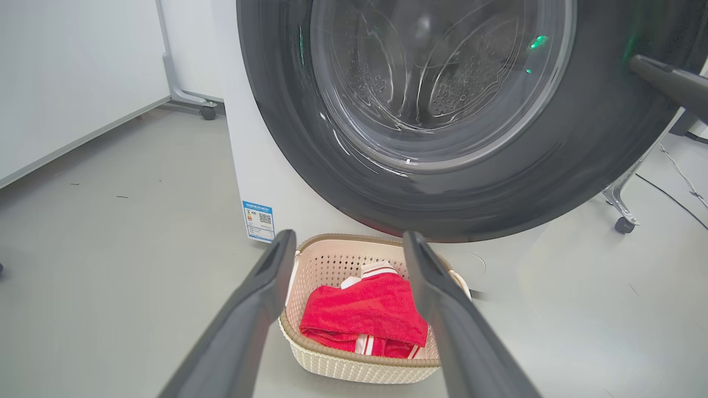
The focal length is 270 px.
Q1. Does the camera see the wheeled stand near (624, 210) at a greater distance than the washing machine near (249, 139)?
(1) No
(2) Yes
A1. (2) Yes

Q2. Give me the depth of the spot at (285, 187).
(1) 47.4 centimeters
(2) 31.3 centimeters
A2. (1) 47.4 centimeters

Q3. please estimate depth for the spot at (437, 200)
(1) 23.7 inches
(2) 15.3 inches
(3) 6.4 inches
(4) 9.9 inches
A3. (2) 15.3 inches

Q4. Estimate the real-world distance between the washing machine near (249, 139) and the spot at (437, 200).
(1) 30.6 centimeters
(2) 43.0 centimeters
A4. (1) 30.6 centimeters

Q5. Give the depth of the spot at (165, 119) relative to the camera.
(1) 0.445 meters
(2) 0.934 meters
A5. (2) 0.934 meters

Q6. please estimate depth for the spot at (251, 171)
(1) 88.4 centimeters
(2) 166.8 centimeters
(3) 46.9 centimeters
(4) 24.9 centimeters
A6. (3) 46.9 centimeters

